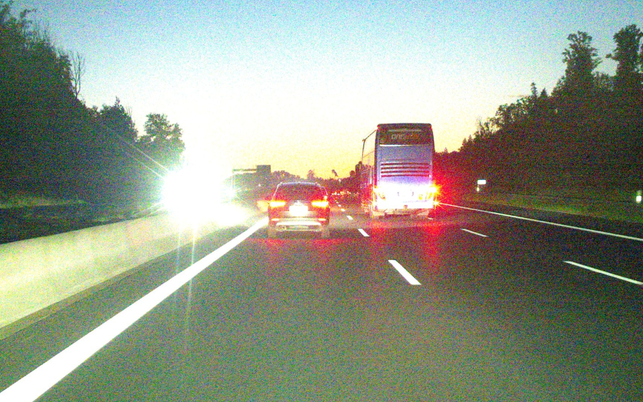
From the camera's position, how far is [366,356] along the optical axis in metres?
11.0

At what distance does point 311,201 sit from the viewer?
3353 centimetres

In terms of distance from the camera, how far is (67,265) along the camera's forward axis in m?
16.8

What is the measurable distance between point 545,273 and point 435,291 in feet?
13.5

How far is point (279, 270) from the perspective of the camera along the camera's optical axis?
2187 cm

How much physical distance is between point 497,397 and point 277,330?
424 centimetres

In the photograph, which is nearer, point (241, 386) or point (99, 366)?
point (241, 386)

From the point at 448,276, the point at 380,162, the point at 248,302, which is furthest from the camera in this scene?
the point at 380,162

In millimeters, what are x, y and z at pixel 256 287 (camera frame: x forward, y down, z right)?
(18274, 1245, -948)

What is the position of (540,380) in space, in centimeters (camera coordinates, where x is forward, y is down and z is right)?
(980, 139, 170)

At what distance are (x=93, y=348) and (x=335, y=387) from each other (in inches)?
119

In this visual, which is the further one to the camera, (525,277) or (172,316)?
(525,277)

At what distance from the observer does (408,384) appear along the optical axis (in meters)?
9.49

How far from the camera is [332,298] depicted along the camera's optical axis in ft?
53.6

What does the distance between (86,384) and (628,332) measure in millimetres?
6062

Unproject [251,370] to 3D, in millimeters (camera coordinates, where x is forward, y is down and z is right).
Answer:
(10283, 1372, -568)

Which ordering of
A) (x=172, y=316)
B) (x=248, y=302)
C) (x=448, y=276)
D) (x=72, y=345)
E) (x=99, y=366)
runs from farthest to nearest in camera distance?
(x=448, y=276)
(x=248, y=302)
(x=172, y=316)
(x=72, y=345)
(x=99, y=366)

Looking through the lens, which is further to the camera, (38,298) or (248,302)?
(248,302)

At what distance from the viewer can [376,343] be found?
12061mm

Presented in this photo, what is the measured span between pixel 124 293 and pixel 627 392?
30.3 ft

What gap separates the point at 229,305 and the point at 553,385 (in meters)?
6.66

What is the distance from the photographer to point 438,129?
167 feet

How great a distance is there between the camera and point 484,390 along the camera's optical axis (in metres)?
9.31
